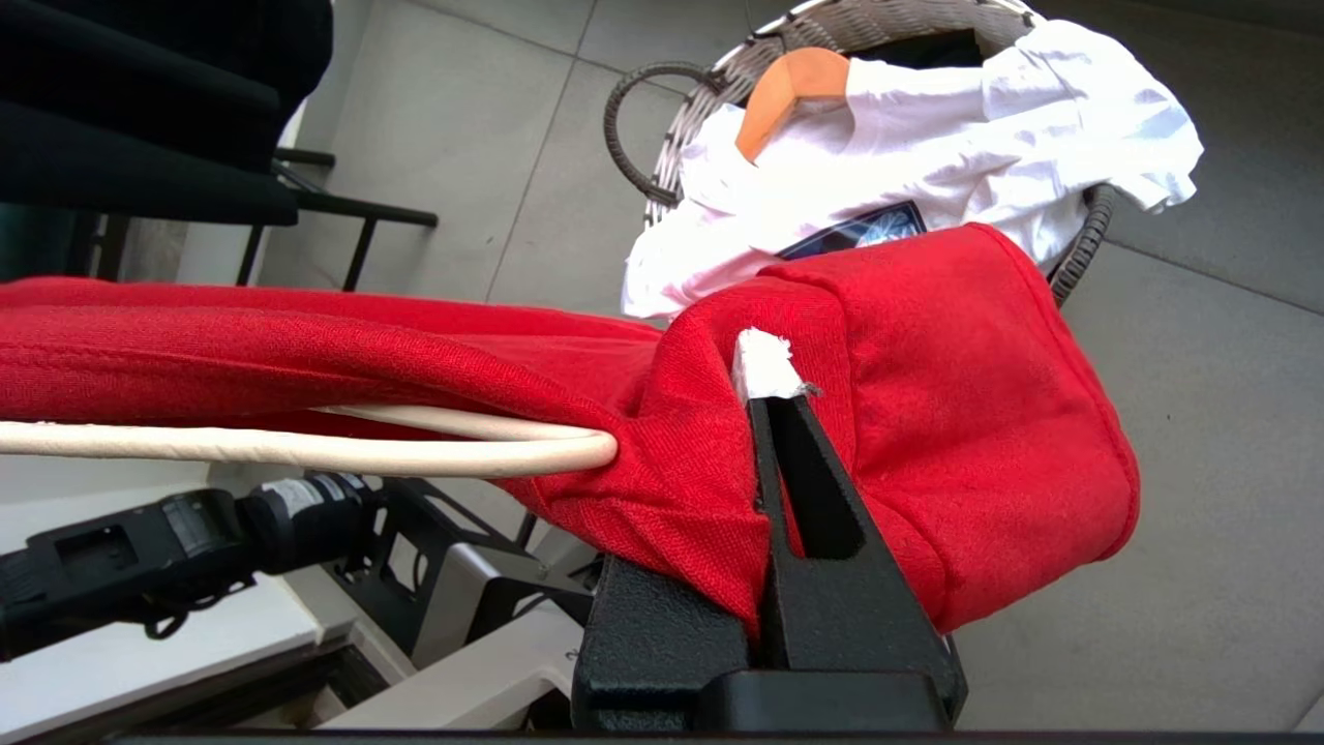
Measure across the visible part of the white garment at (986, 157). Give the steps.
Actual span: about 41.9 cm
Opposite edges: (659, 223), (1188, 118)
Apparent span = sqrt((1188 - 659)^2 + (223 - 118)^2) = 539 px
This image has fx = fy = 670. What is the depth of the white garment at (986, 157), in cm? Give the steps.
Distance = focal length * actual span / apparent span = 670 * 41.9 / 539 = 52.1 cm
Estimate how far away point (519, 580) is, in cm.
58.9
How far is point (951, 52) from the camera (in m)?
0.567
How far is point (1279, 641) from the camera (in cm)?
67.1
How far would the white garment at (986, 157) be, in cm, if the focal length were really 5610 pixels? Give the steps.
Distance = focal length * actual span / apparent span = 5610 * 41.9 / 539 = 436.1 cm
